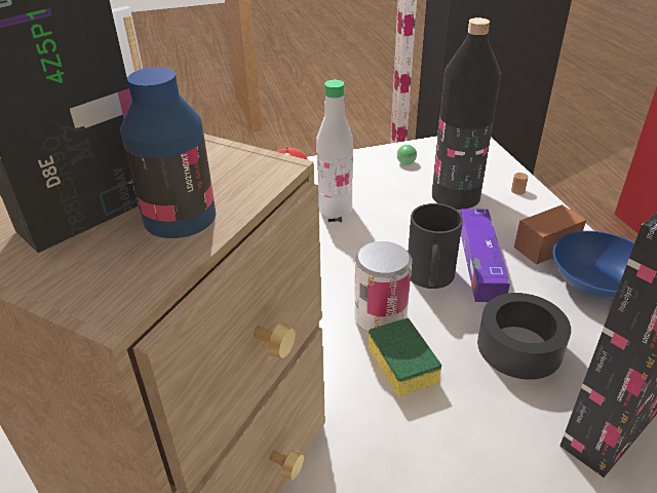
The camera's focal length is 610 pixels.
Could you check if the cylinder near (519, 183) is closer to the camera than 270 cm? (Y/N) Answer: Y.
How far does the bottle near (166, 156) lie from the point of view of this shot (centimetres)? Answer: 39.0 cm.
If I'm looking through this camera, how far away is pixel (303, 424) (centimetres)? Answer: 63.7 cm.
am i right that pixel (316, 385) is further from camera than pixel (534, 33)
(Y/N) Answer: N.
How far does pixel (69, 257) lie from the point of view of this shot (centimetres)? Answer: 41.4 cm.
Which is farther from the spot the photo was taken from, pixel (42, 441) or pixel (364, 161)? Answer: Pixel (364, 161).
